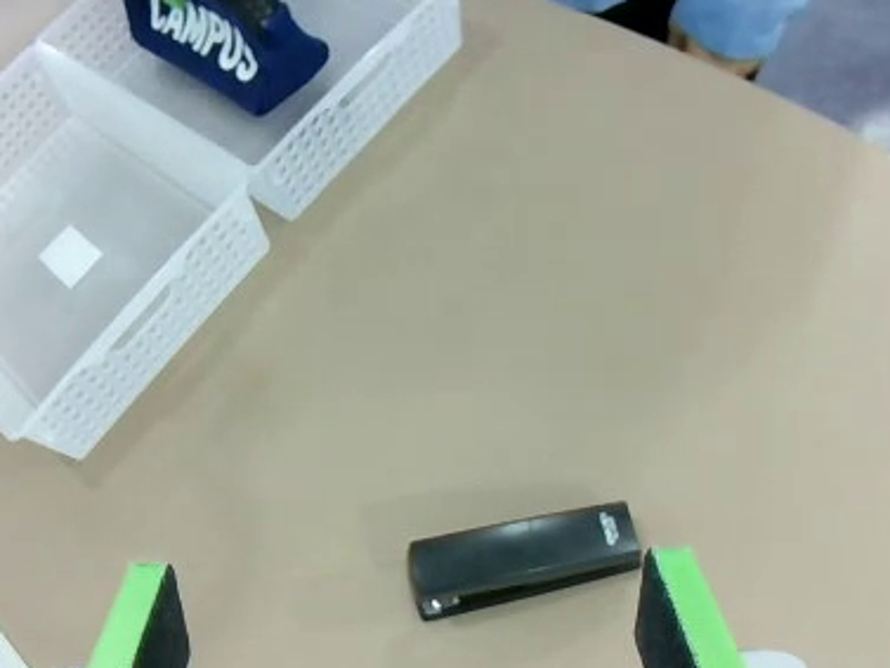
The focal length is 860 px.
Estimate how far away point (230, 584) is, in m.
0.474
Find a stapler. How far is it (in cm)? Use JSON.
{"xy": [525, 560], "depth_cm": 40.2}
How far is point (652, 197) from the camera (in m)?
0.522
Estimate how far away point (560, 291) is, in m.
0.508
